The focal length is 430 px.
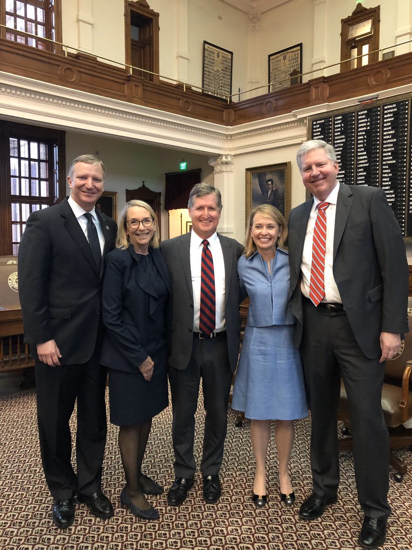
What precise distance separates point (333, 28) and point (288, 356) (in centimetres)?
1237

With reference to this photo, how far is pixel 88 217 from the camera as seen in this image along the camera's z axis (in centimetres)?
252

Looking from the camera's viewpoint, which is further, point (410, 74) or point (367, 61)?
point (367, 61)

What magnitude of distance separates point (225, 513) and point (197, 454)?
2.63 feet

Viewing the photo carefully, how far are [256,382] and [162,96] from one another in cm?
863

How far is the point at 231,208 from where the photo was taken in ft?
38.6

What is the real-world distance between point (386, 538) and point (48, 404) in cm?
204

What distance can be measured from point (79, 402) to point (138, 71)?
11762mm

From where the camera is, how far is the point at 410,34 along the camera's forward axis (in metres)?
10.4

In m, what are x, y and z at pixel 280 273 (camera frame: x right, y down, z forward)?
(0.46, -0.01, 2.60)

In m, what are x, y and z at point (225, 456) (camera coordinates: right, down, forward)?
(0.16, 1.43, 3.36)

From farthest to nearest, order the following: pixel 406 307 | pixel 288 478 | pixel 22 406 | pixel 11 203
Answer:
pixel 11 203
pixel 22 406
pixel 288 478
pixel 406 307

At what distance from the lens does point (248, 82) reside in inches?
563

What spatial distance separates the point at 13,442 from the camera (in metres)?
3.63

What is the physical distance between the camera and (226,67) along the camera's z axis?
538 inches

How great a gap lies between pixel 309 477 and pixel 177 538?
1.10 meters

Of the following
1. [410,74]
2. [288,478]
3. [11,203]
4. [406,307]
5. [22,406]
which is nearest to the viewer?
[406,307]

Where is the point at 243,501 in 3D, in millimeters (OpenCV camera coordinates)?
(241, 1446, 2725)

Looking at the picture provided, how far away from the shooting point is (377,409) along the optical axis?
2.31m

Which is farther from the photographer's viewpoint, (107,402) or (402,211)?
(402,211)

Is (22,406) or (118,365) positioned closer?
(118,365)

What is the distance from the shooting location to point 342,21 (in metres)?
11.6

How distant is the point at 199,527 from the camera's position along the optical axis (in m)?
2.46
